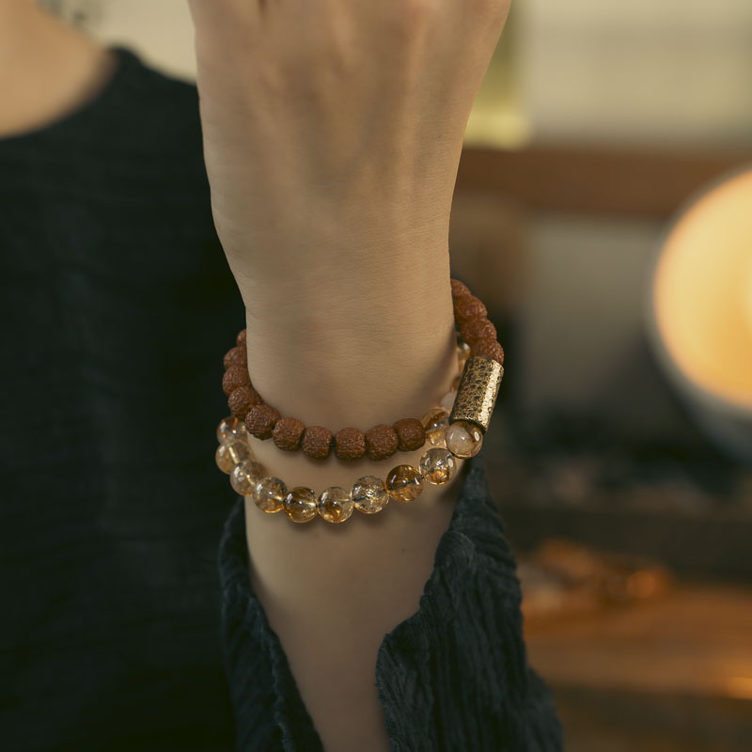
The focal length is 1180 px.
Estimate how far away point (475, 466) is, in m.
0.323
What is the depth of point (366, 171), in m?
0.271
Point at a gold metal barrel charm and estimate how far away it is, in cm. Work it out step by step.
Location: (477, 392)
Edges: (469, 420), (487, 358)
Apparent size = sqrt((487 - 469)^2 + (420 - 358)^2) = 65 px
Actual size: about 1.6 cm
Distance from the camera = focal length * actual size / apparent size = 1180 * 1.6 / 65 = 29.0 cm
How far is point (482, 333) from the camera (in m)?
0.311
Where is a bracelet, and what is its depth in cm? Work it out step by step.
Location: (400, 480)
Edges: (242, 494), (499, 384)
Apparent size = sqrt((499 - 242)^2 + (494 - 384)^2) = 280 px
Actual size: about 7.2 cm
Distance from the camera = focal length * actual size / apparent size = 1180 * 7.2 / 280 = 30.3 cm
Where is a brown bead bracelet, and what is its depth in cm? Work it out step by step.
Location: (352, 437)
Edges: (247, 431), (501, 347)
Apparent size = sqrt((501 - 247)^2 + (431 - 347)^2) = 268 px
Actual size: about 6.8 cm
Distance from the camera = focal length * actual size / apparent size = 1180 * 6.8 / 268 = 29.9 cm
